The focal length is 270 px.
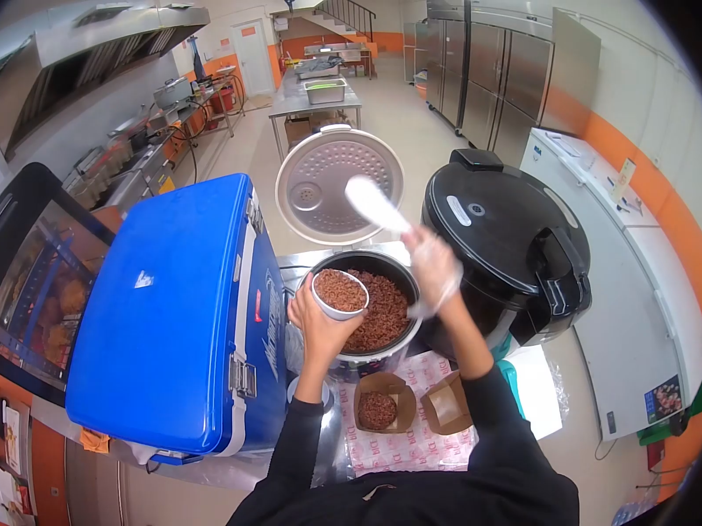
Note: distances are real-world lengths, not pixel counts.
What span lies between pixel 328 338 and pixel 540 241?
0.388 metres

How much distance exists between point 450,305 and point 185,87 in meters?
3.778

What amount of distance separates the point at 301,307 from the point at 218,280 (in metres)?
0.137

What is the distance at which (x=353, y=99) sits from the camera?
6.192 feet

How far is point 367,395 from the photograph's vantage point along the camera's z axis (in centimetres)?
55.3

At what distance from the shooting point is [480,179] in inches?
20.16

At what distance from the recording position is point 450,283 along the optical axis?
31.4cm

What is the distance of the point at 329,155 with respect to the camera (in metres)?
0.466

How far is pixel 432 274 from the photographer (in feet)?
1.048

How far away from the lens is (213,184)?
476 mm

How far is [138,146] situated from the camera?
1.711 m

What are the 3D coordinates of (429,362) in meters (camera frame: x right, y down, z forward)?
(0.198, 0.245, 0.625)

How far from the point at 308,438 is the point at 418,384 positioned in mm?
328

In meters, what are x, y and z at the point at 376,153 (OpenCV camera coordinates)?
(0.051, -0.206, 0.481)

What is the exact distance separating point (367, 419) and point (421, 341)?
24.4 cm

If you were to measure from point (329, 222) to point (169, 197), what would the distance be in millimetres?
351

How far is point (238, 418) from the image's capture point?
0.832 feet

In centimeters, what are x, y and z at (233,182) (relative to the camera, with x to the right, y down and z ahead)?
(-22.3, -15.7, 47.1)
